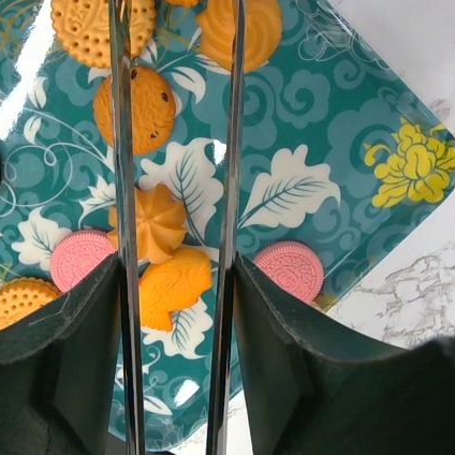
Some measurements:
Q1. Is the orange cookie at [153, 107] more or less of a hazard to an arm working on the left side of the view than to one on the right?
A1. more

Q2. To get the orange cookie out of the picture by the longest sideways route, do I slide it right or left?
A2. right

